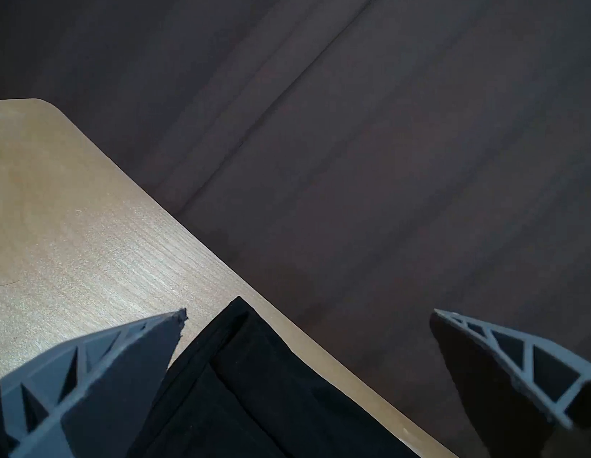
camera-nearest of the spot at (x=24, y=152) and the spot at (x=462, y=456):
the spot at (x=24, y=152)
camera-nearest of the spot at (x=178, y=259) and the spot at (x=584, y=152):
the spot at (x=178, y=259)
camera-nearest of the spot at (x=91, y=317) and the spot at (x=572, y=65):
the spot at (x=91, y=317)
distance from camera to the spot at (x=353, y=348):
0.99 meters
